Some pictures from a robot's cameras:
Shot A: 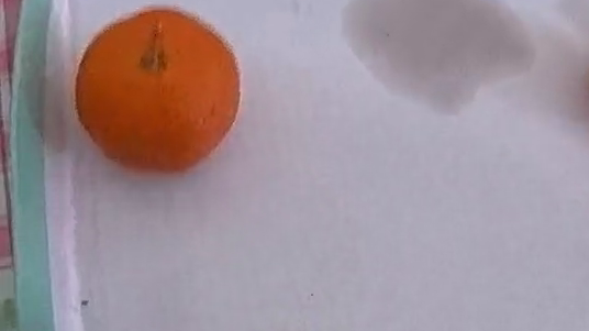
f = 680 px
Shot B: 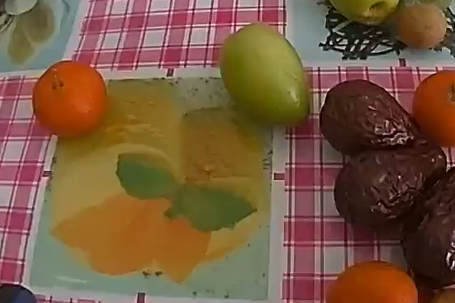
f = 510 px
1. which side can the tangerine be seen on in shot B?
right
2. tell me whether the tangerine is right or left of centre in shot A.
left
